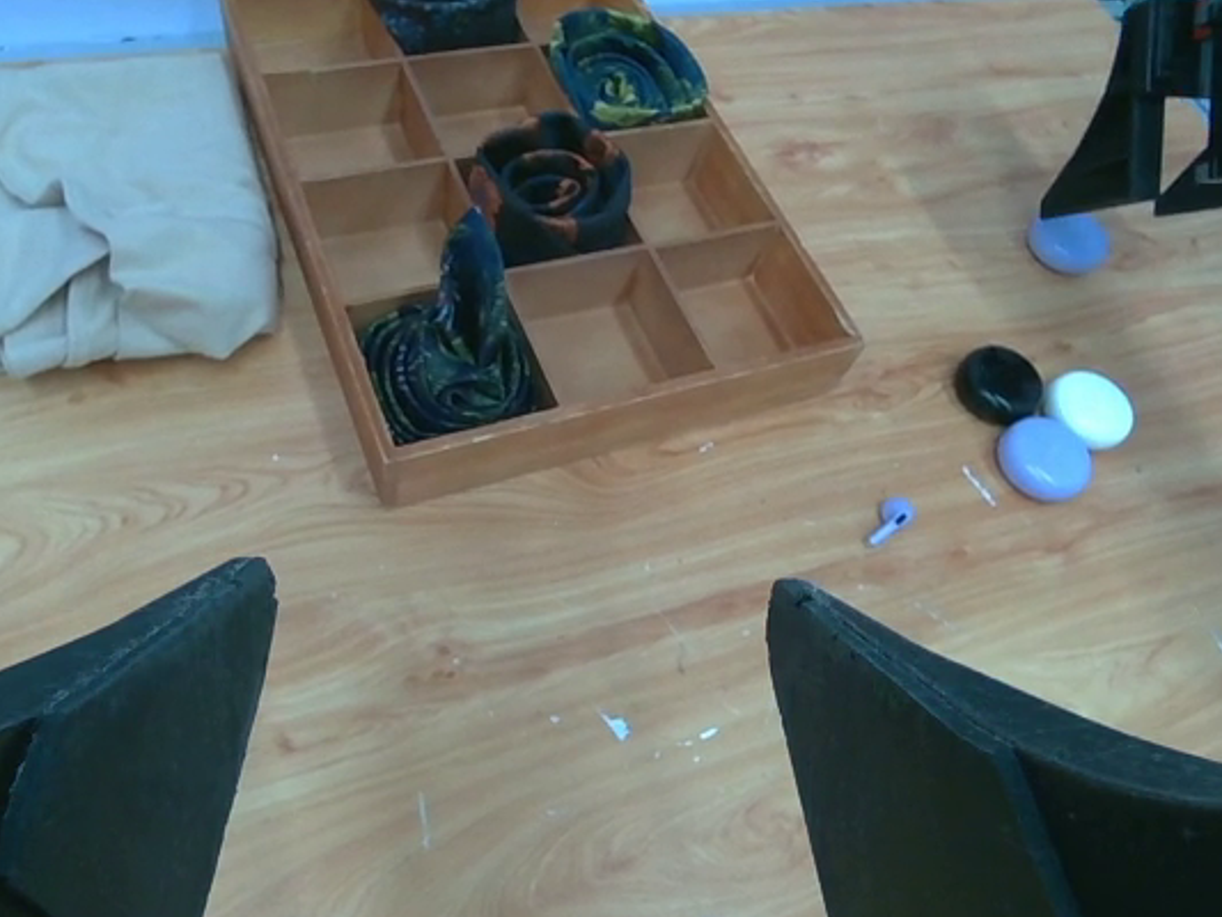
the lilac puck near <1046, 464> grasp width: 5.1 cm.
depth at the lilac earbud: 46.1 cm.
